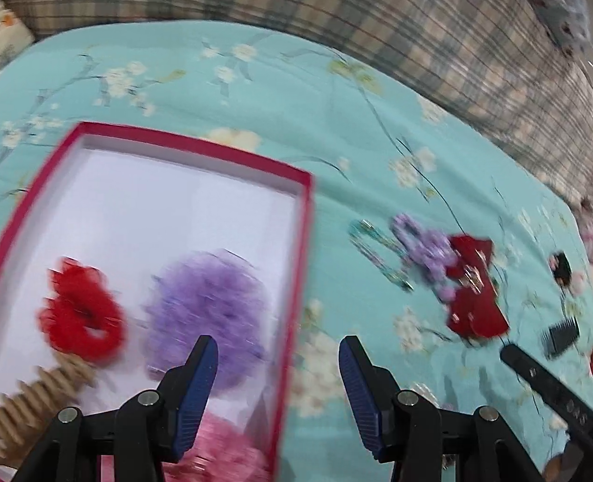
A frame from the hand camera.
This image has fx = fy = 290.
the point at (487, 117) z distance from camera - 405 mm
the point at (101, 441) depth - 52 mm
the point at (365, 208) observed depth - 271 mm
less depth (the point at (516, 341) vs the point at (242, 157)) - The point at (242, 157)
farther of the point at (123, 265) and the point at (200, 109) - The point at (200, 109)
